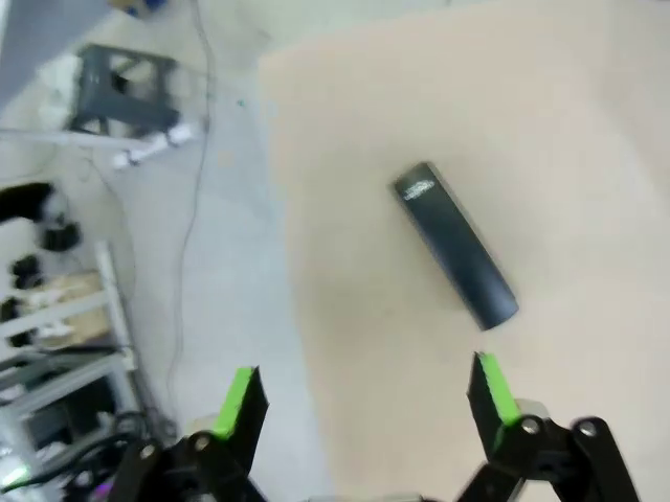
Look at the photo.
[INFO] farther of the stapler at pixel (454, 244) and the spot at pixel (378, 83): spot at pixel (378, 83)
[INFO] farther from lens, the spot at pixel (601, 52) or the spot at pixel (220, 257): spot at pixel (220, 257)
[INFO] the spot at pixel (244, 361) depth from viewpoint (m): 1.386
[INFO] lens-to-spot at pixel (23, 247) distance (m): 1.738
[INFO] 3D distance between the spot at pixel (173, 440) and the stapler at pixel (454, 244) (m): 1.840
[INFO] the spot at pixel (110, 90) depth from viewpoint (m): 1.020
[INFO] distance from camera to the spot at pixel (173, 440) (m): 1.579
